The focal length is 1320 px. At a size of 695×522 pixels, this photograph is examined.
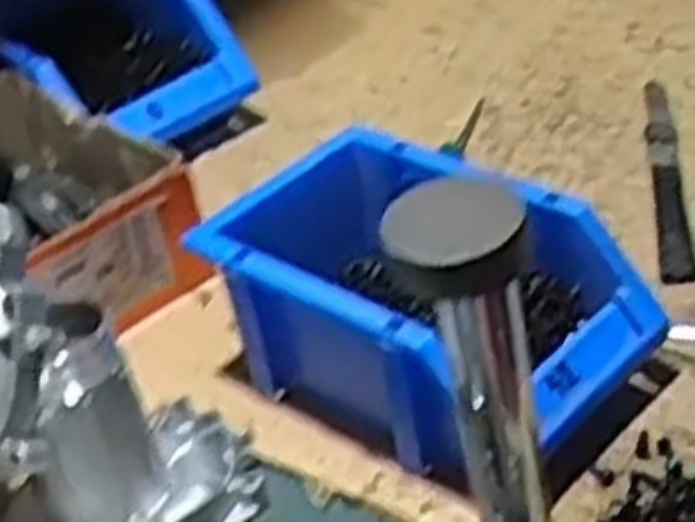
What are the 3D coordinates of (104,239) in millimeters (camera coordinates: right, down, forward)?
(-113, -10, 634)

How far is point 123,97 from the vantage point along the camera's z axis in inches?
30.36

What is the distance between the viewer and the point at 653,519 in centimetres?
50.8

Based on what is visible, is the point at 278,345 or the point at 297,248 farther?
the point at 297,248

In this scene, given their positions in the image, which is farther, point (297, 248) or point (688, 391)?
point (297, 248)

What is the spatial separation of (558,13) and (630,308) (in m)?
0.316

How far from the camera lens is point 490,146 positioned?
73.5cm

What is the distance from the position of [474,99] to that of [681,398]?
26.0cm

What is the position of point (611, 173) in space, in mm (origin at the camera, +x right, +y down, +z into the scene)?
(140, -47, 696)

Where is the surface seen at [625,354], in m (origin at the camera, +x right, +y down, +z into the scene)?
(0.117, 0.039, 0.550)

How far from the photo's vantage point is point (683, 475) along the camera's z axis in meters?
0.524

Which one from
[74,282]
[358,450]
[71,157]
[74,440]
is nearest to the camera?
[74,440]

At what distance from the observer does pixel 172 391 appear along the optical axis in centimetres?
62.6

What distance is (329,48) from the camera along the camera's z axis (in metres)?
0.850

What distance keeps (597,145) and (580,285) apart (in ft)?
0.532

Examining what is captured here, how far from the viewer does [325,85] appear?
2.711 ft

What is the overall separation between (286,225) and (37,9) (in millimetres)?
225

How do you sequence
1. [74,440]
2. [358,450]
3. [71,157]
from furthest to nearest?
[71,157] → [358,450] → [74,440]

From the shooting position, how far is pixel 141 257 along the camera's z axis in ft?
2.120

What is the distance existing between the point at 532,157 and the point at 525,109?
3.6 centimetres

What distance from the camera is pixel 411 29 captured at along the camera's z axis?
827 millimetres

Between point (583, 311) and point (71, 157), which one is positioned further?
point (71, 157)

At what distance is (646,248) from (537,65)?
174 millimetres
